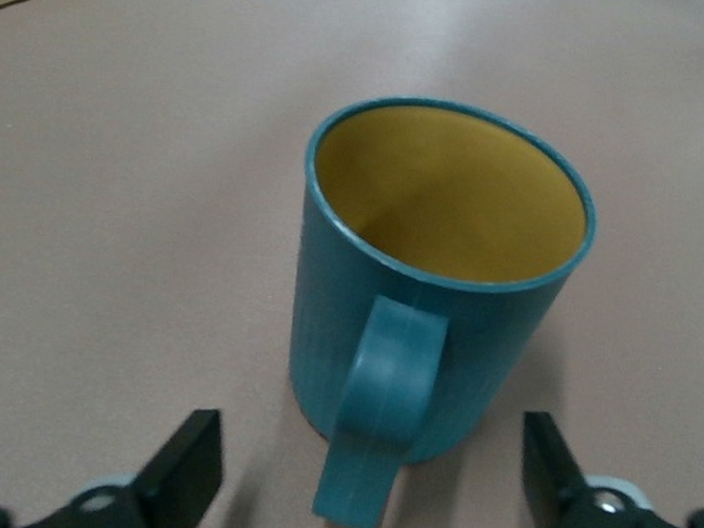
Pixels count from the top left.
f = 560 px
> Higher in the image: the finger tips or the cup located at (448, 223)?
The cup located at (448, 223) is higher in the image.
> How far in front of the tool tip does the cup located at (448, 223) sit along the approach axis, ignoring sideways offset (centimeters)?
I'd say 4.3 cm.
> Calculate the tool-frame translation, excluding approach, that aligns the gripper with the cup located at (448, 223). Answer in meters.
It's 0.025 m to the right and 0.055 m up in the gripper's frame.
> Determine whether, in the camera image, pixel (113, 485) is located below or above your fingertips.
In the camera image, pixel (113, 485) is below the fingertips.
